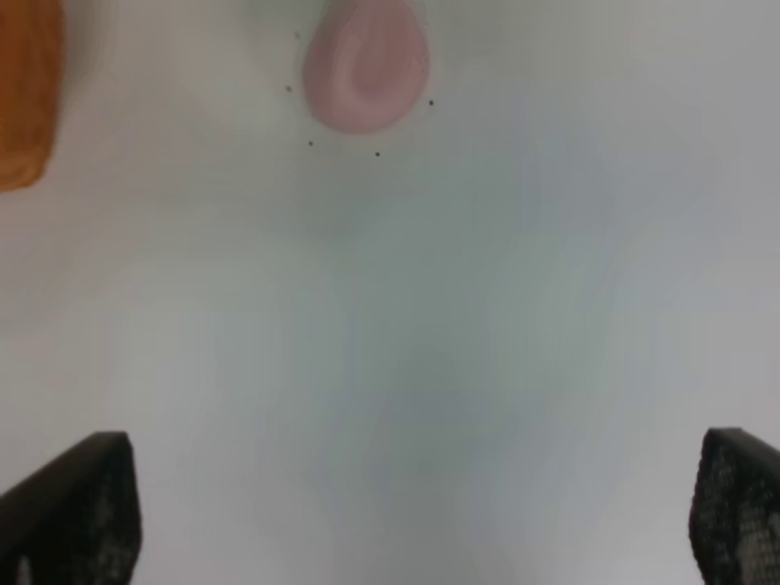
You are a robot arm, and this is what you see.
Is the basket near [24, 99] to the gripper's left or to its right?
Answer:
left
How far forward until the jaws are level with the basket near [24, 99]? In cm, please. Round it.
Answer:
24 cm
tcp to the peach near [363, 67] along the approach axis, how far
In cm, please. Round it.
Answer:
28 cm
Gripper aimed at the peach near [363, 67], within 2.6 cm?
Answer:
no
